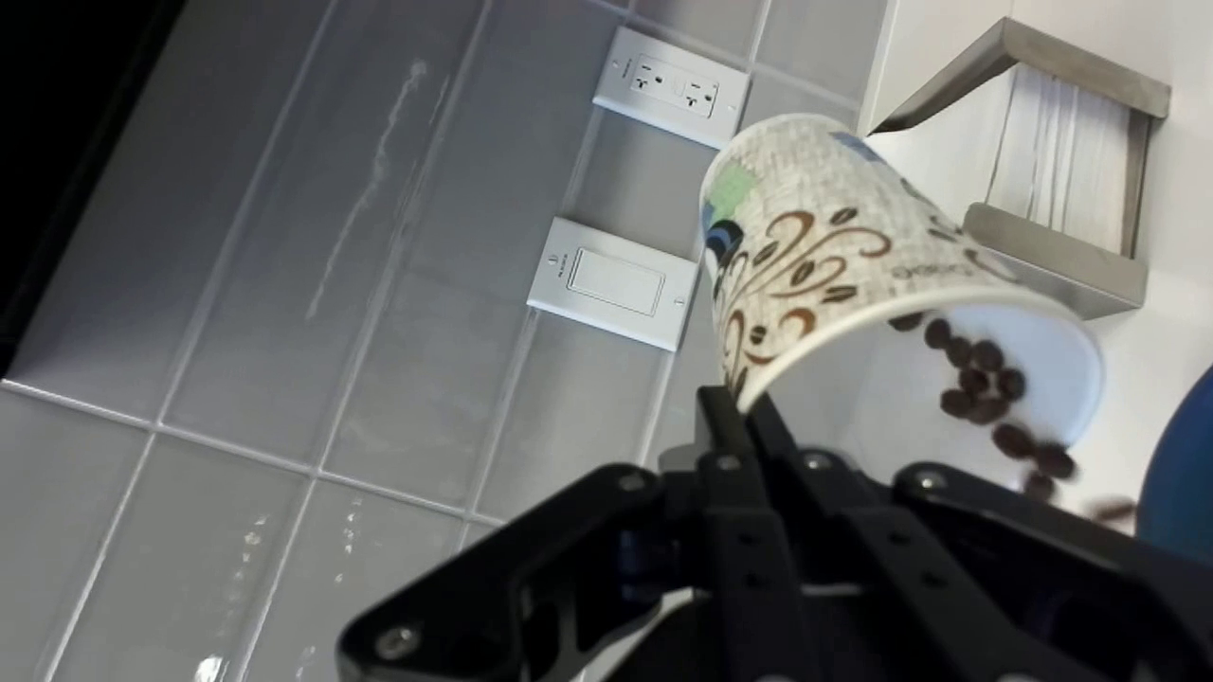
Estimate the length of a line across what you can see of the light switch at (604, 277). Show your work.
Actual size ≈ 6.7 cm
Edge pixels: (573, 267), (658, 295)
Size in the image = sqrt((658 - 573)^2 + (295 - 267)^2) = 89 px
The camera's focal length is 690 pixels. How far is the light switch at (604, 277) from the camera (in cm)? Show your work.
Distance = focal length * actual size / size in the image = 690 * 6.7 / 89 = 51.9 cm
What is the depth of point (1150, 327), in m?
0.373
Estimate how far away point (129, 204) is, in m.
0.487
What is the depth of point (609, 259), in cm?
52.1
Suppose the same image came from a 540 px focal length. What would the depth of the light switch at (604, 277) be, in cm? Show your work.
Distance = focal length * actual size / size in the image = 540 * 6.7 / 89 = 40.7 cm
